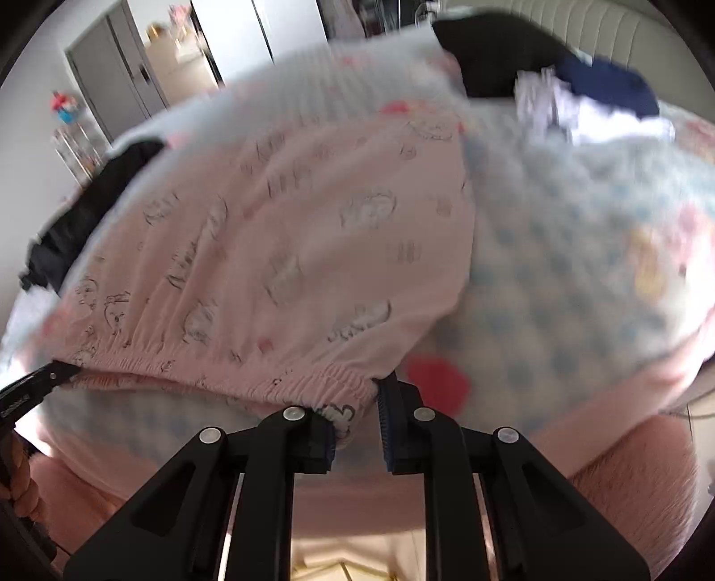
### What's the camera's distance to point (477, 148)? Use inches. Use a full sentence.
The estimated depth of point (477, 148) from the camera is 9.1 in.

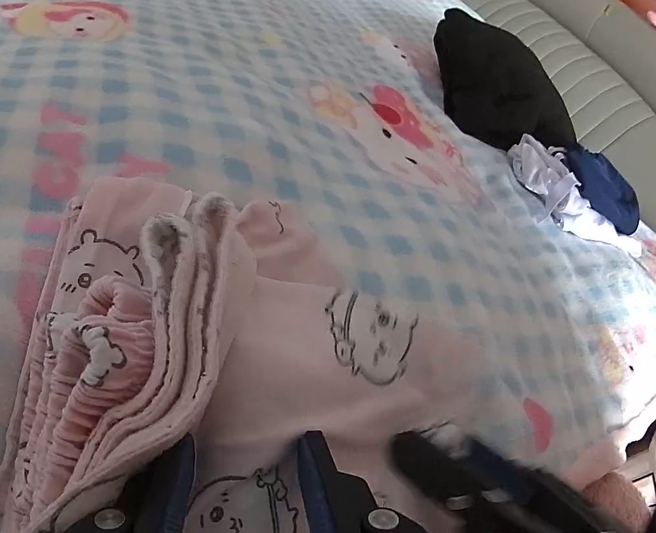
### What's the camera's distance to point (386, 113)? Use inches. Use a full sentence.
The estimated depth of point (386, 113) from the camera is 15.6 in.

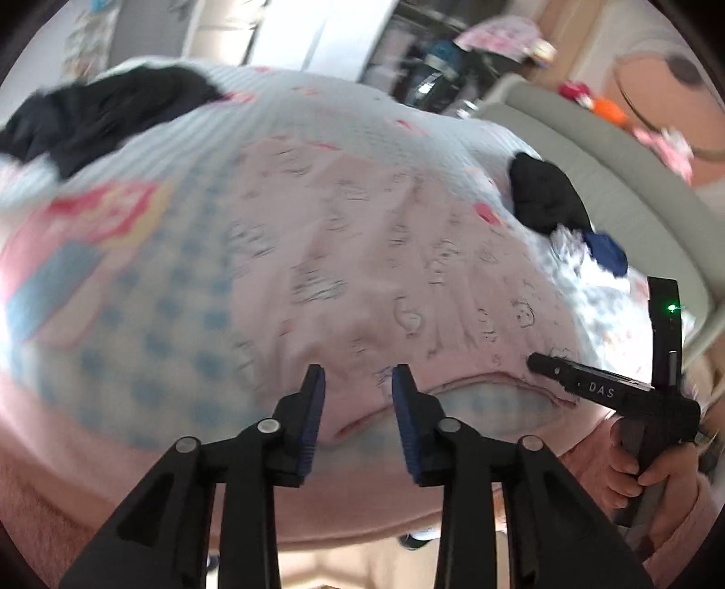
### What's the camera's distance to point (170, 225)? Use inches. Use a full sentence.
The estimated depth of point (170, 225) from the camera is 6.7 in.

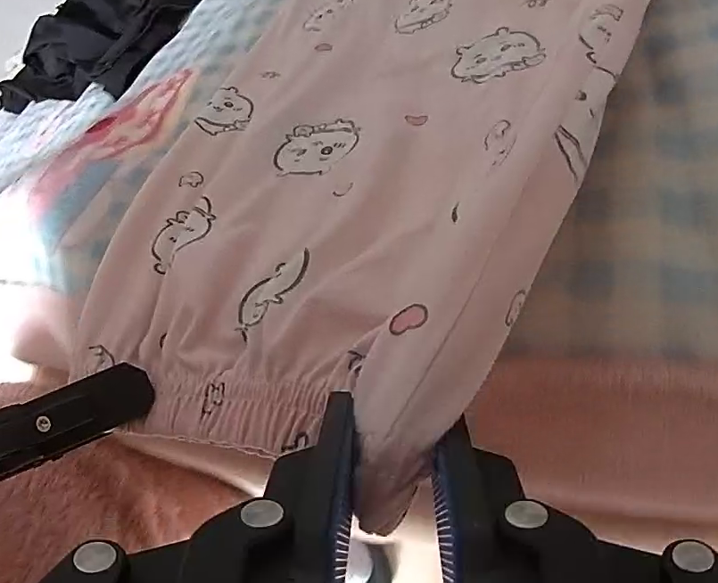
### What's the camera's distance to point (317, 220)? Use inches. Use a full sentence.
The estimated depth of point (317, 220) from the camera is 7.0 in.

